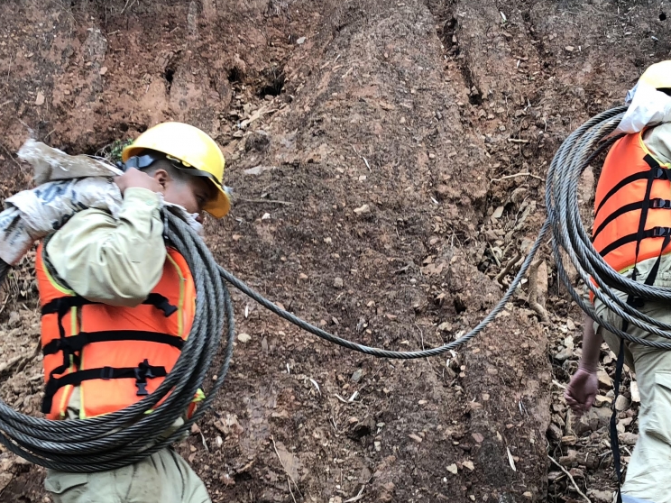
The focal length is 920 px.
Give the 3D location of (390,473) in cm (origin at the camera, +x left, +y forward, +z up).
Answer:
(-24, 397, -97)

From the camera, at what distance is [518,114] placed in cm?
622

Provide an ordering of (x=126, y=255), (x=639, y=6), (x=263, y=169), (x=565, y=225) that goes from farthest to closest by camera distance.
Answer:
1. (x=639, y=6)
2. (x=263, y=169)
3. (x=565, y=225)
4. (x=126, y=255)

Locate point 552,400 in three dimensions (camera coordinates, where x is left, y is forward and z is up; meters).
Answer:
(-1.08, 4.46, -0.74)

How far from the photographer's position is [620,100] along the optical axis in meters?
6.26

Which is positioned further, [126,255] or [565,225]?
[565,225]

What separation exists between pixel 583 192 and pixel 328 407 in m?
2.35

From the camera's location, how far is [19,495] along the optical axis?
402 centimetres

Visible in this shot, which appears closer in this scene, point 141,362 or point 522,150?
point 141,362

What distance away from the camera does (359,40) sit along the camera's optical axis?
6393mm

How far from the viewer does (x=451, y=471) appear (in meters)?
3.96

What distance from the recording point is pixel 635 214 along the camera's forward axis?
11.5 ft

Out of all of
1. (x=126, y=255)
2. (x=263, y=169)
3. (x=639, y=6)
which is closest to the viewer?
(x=126, y=255)

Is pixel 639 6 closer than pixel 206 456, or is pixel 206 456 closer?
pixel 206 456

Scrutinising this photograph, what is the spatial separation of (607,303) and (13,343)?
9.92 feet

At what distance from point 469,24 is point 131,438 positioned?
480 cm

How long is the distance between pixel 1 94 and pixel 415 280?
2866mm

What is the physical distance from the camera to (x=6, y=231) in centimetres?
294

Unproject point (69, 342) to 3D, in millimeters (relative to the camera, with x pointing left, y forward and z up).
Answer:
(779, 2812, -276)

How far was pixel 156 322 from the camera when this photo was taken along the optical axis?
289 centimetres

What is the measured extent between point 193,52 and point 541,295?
2.90 metres

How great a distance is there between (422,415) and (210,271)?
5.29 feet

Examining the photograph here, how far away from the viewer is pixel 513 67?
21.3 feet
